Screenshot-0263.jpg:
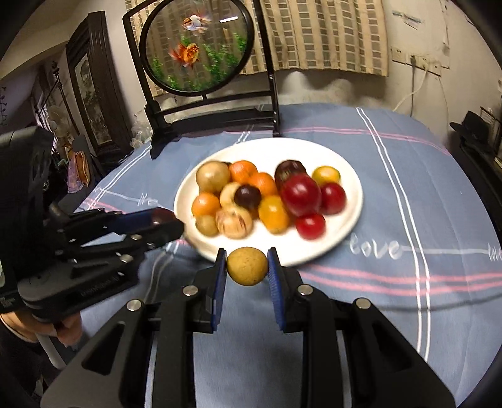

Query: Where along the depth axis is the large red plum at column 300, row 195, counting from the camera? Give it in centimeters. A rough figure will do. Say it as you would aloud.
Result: eighteen centimetres
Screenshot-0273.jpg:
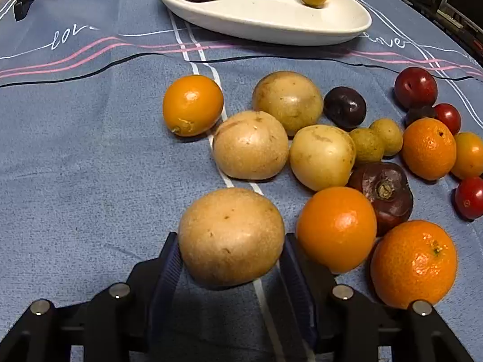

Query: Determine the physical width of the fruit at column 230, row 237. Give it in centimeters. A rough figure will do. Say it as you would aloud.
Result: four centimetres
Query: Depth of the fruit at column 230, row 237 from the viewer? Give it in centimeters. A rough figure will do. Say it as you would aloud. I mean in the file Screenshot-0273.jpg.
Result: ten centimetres
